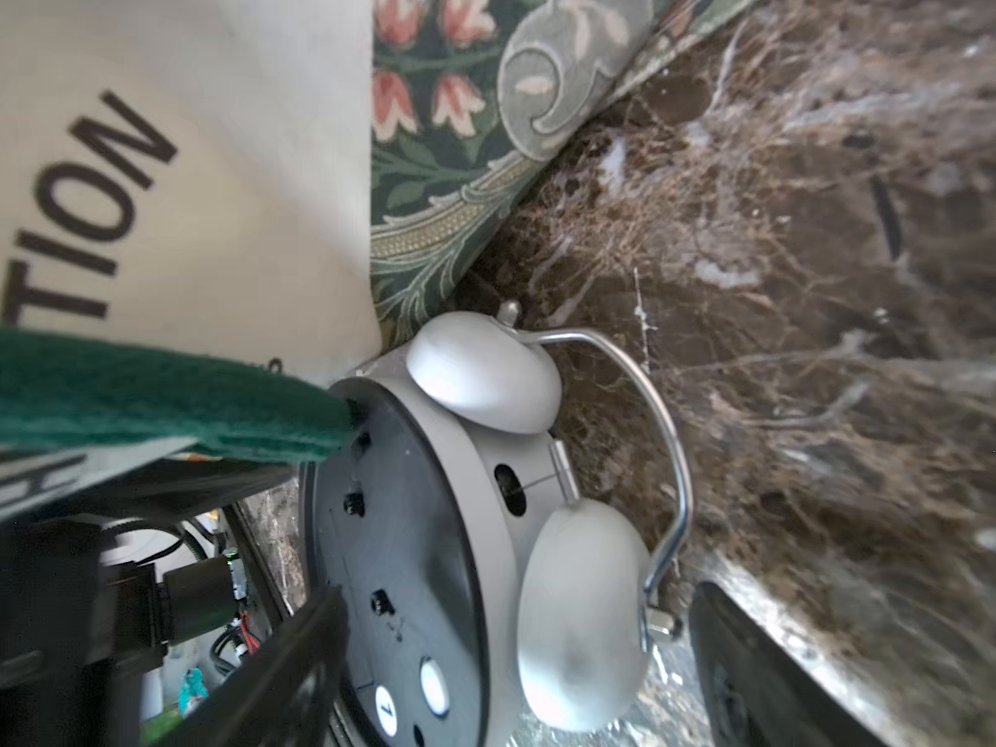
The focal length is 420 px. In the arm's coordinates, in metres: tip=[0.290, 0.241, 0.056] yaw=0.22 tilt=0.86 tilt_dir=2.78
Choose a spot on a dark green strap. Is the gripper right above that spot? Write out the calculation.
Dark green strap: pixel (32, 391)
Where the gripper would land: (521, 606)
Gap right in the image ≈ -0.027 m
Gap up in the image ≈ 0.048 m
Image right, in the arm's axes = (cos(yaw), sin(yaw)) = (cos(0.22), sin(0.22)) = (0.976, 0.218)
Image up, in the arm's axes = (-sin(yaw), cos(yaw)) = (-0.218, 0.976)
Move = gap right × image right + gap up × image up = -0.027 × (0.976, 0.218) + 0.048 × (-0.218, 0.976) = (-0.037, 0.041) m
Goal = tip + move = (0.290, 0.241) + (-0.037, 0.041) = (0.253, 0.282) m
Length of the move = √((-0.037)² + 0.041²) = 0.055 m
Lined up (within 0.02 m)? 0.055 ≥ 0.02, so no
